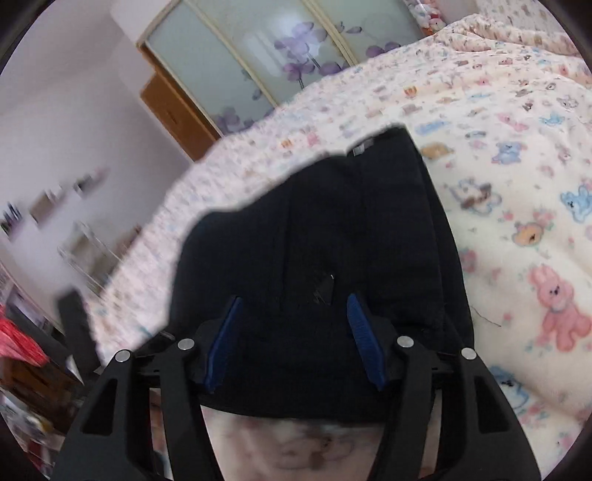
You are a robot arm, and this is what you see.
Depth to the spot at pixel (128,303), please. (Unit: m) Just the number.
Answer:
0.459
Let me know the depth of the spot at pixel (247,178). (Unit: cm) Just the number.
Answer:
49.3
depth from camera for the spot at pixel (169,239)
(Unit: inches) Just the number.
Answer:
23.2
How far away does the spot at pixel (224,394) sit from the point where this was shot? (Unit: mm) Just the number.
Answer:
122
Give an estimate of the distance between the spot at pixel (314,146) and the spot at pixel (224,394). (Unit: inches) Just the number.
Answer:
15.0
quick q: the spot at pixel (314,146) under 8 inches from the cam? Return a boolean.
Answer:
false
